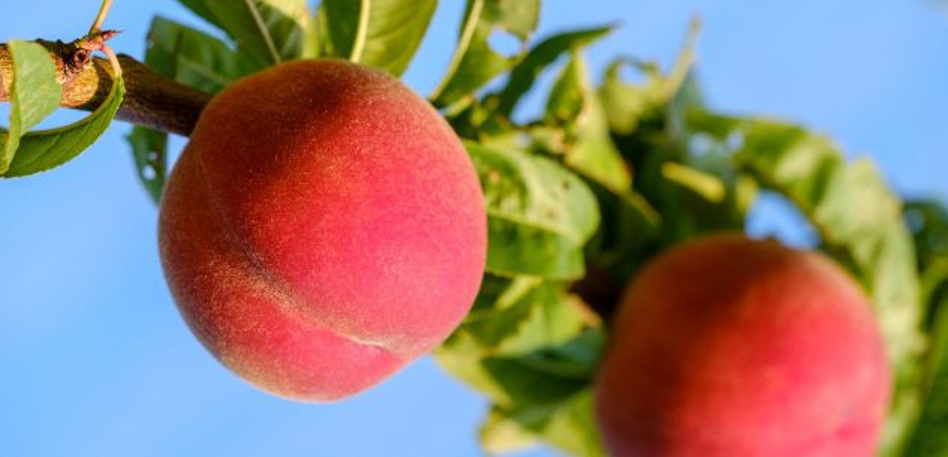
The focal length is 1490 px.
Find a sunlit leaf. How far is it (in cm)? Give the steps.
Position in the image: (586, 128)
Edges: (563, 69), (613, 191)
Span in pixels = sqrt((613 - 563)^2 + (191 - 69)^2) = 132 px
True span ≈ 3.7 cm
Depth = focal length * true span / span in pixels = 1490 * 3.7 / 132 = 41.8 cm
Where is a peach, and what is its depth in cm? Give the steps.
Position in the image: (321, 228)
Edges: (306, 399), (339, 60)
Span in pixels = sqrt((339 - 306)^2 + (399 - 60)^2) = 341 px
True span ≈ 6.9 cm
Depth = focal length * true span / span in pixels = 1490 * 6.9 / 341 = 30.1 cm
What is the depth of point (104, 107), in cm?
29.2
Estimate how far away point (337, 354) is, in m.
0.312
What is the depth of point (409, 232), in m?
0.300
